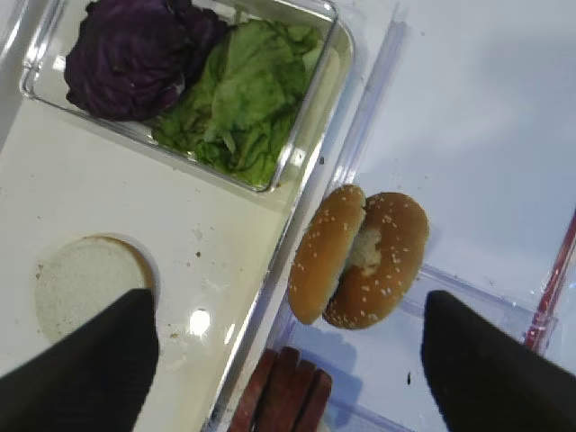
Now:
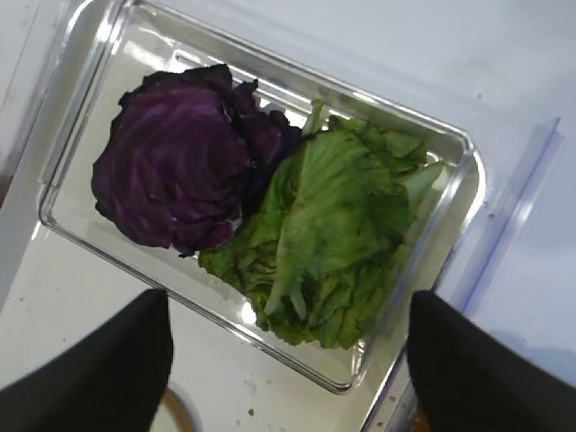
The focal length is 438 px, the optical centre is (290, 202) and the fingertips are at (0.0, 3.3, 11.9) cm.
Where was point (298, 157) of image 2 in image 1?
[225, 43]
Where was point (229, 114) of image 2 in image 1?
[171, 9]
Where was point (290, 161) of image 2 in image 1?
[220, 47]
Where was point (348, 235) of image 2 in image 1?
[264, 95]
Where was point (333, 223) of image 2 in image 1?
[252, 87]
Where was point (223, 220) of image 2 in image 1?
[170, 85]
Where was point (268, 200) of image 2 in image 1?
[204, 75]
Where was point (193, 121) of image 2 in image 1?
[145, 13]
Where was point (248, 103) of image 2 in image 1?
[186, 4]
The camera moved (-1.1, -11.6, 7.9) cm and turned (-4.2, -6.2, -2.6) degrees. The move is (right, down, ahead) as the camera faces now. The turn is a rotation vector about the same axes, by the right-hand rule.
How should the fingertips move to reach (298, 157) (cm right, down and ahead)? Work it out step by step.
Same point in image 1: (225, 43)
Lens distortion: small
Without the rotation = (225, 43) rotated by (4.2, 6.2, 2.6) degrees = (280, 5)
Disparity in y = 5 - 157 = -152 px
Pixels from centre = 5 - 202 = -197 px
Depth = (focal length × move down - pixels from centre × move ahead) / disparity = (438 × (-11.6) - (-197) × 7.9) / (-152) = (-5080.8 - (-1556.3)) / (-152) = -3524.5 / (-152) = 23.2 cm
Right of the camera = (x - centre x) × depth / focal length = (298 - 290) × 23.2 / 438 = 0.4 cm
Down from the camera = (y - centre y) × depth / focal length = (157 - 202) × 23.2 / 438 = -2.4 cm
From the fingertips = (right, down, depth) - fingertips = (0.4, -2.4, 23.2) - (0.0, 3.3, 11.9) = (0.4, -5.7, 11.3) cm
Between the fingers? no
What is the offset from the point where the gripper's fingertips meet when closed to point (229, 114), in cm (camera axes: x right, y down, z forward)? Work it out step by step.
Same point in image 1: (171, 9)
Lens distortion: small
Without the rotation = (171, 9) rotated by (4.2, 6.2, 2.6) degrees = (227, -30)
Disparity in y = -30 - 114 = -144 px
Pixels from centre = -30 - 202 = -232 px
Depth = (focal length × move down - pixels from centre × move ahead) / disparity = (438 × (-11.6) - (-232) × 7.9) / (-144) = (-5080.8 - (-1832.8)) / (-144) = -3248 / (-144) = 22.6 cm
Right of the camera = (x - centre x) × depth / focal length = (229 - 290) × 22.6 / 438 = -3.1 cm
Down from the camera = (y - centre y) × depth / focal length = (114 - 202) × 22.6 / 438 = -4.5 cm
From the fingertips = (right, down, depth) - fingertips = (-3.1, -4.5, 22.6) - (0.0, 3.3, 11.9) = (-3.1, -7.8, 10.7) cm
Between the fingers? no
